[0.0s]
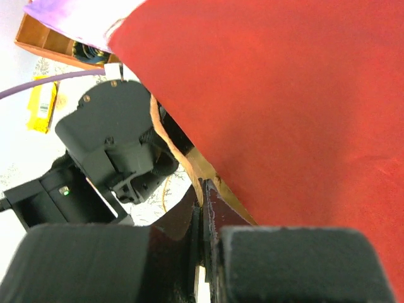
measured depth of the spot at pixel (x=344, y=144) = 168 millimeters
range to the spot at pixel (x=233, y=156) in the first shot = 172 millimeters
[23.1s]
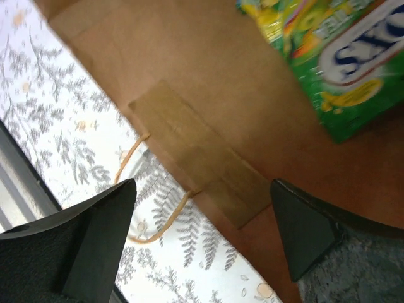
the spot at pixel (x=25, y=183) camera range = 276 millimeters
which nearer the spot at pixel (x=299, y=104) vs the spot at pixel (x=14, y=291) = the spot at pixel (x=14, y=291)
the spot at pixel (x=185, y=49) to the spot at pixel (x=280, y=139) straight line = 129 millimeters
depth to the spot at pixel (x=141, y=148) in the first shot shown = 177 millimeters
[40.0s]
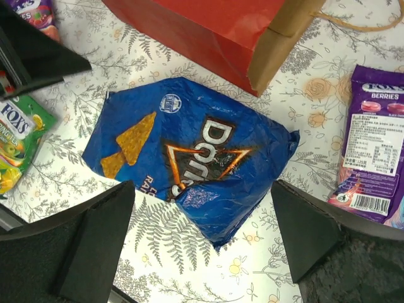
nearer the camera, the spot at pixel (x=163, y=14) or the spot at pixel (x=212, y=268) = the spot at pixel (x=163, y=14)
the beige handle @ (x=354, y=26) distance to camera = 297 millimeters
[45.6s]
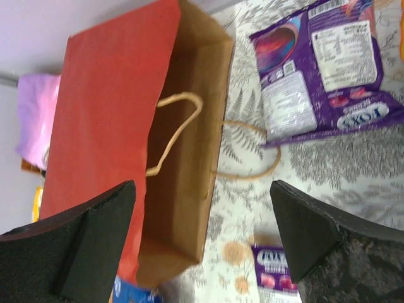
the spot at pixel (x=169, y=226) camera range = 389 millimeters
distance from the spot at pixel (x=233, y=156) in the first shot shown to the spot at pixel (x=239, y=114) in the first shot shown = 33 millimeters
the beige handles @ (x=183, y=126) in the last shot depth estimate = 287 millimeters
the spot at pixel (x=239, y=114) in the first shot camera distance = 182 millimeters
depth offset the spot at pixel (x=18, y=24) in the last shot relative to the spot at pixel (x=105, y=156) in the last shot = 163 millimeters
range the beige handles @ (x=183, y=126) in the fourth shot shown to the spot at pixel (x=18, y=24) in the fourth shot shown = 414 millimeters
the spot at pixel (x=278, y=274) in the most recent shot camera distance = 254 millimeters
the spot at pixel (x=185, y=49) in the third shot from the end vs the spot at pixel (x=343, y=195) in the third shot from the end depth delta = 48 millimeters
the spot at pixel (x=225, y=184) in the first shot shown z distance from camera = 166 millimeters
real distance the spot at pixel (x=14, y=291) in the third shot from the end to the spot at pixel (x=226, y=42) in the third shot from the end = 237 millimeters
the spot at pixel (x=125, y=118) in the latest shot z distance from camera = 272 millimeters
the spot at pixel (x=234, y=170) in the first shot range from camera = 168 millimeters
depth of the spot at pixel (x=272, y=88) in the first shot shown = 185 millimeters
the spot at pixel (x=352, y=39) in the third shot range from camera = 298 millimeters
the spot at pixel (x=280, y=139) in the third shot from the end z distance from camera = 216 millimeters
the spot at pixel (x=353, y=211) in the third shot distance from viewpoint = 264 millimeters
